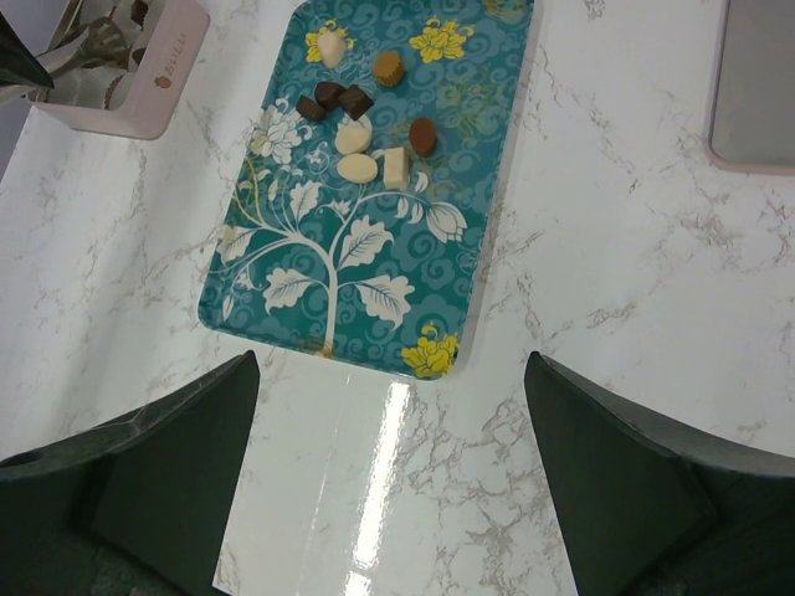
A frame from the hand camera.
- Measure the sideways offset of the chocolate at (354, 99) from the jaws.
- Left: 3.5 cm
- Would moving the gripper 20 cm in its pointing direction leave it still before the chocolate at (354, 99)? Write 1 for yes and 0 for no.
- 1
- Compared with the jaws, is the teal floral tray at (332, 267) on the left or the right?
- Left
- Ignoring left-right and up-down, how far ahead of the fingers along the approach axis is the teal floral tray at (332, 267)?
- 23.6 cm
